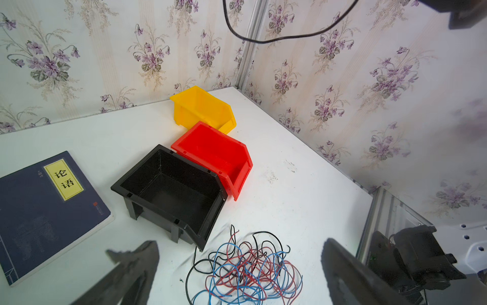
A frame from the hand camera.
What is the distance between the camera and the red plastic bin seen at <207, 146>?
A. 123.9 centimetres B. 48.1 centimetres C. 77.2 centimetres D. 198.8 centimetres
-> B
Do we move right or left to line up with the red plastic bin seen at <207, 146>?
A. right B. left
-> B
how much to nudge the hand left or right for the dark blue book
A. right by 32.3 centimetres B. left by 32.3 centimetres
-> B
Tell me which way, left or right, the TCP should go for the black plastic bin seen at <171, 192>.
A. left B. right
-> A
How much reach is still needed along the approach axis to get level with the dark blue book?
A. 15.9 centimetres B. 33.3 centimetres
-> A
Is the black plastic bin seen at <171, 192> still farther away than 10 centimetres along the line the tool tip is pointing?
A. No B. Yes
-> B
